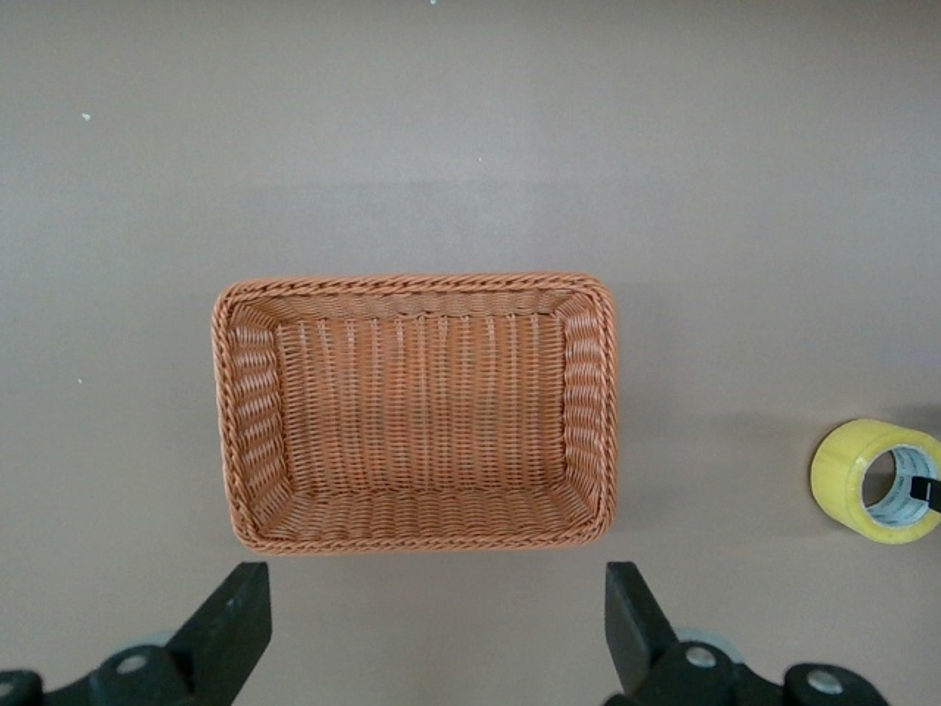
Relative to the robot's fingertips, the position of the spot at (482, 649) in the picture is lower.
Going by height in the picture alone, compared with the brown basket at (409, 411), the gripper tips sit lower.
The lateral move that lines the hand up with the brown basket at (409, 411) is 5.3 centimetres to the left.
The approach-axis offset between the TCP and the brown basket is 38.4 centimetres.
